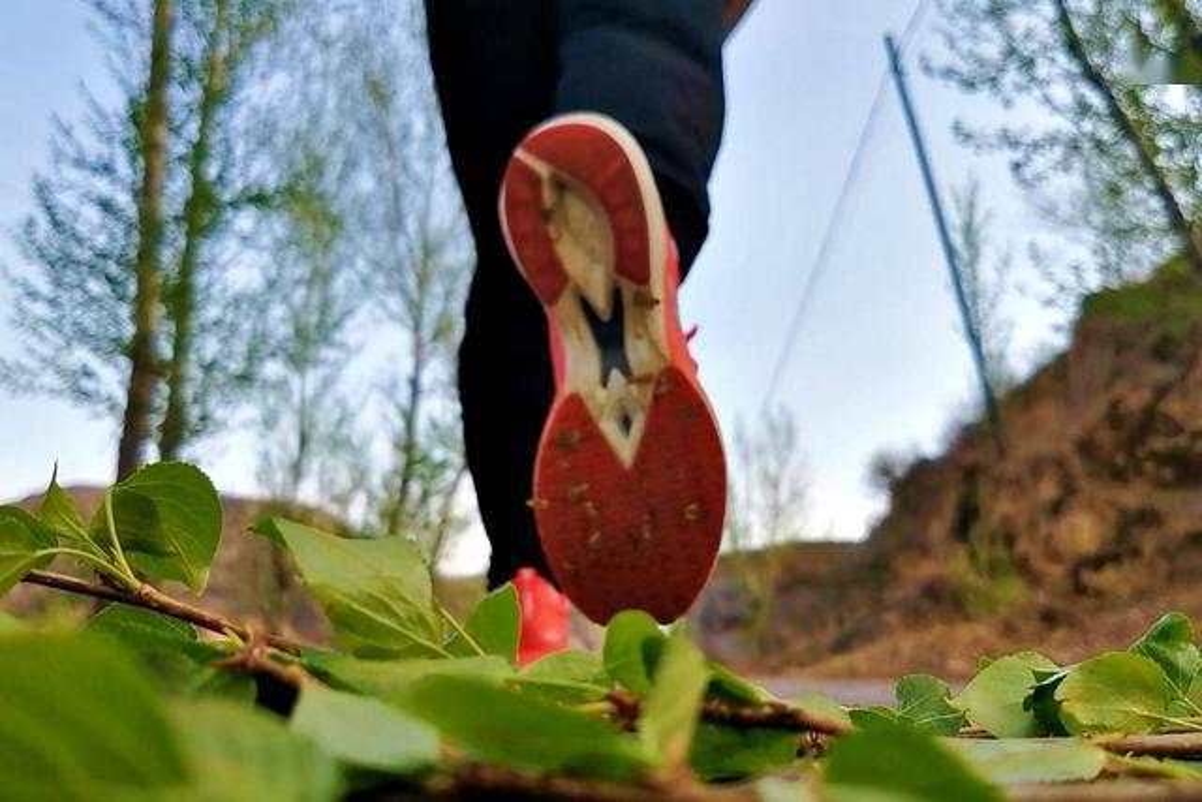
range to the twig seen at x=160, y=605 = 18.4 inches
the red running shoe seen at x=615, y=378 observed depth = 43.6 inches
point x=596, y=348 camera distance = 44.5 inches
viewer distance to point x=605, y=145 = 41.6 inches
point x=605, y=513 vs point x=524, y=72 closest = point x=605, y=513
